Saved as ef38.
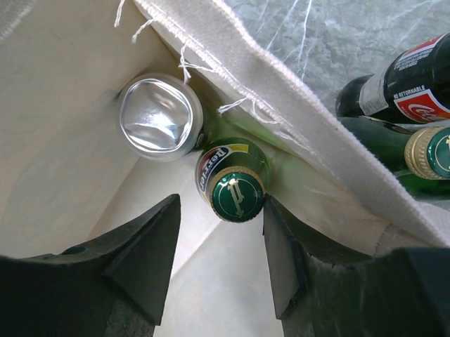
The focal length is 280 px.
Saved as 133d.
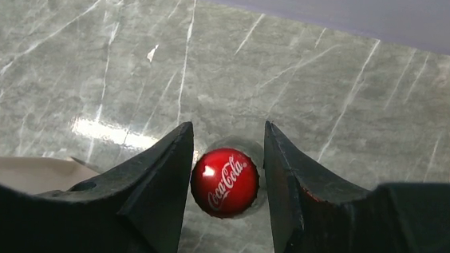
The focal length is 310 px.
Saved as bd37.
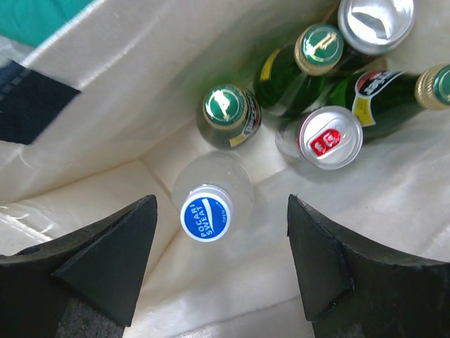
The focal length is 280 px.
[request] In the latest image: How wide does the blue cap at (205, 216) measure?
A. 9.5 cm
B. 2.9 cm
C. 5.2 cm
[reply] B. 2.9 cm
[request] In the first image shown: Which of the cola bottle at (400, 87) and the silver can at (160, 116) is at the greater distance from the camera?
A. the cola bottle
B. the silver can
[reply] A. the cola bottle
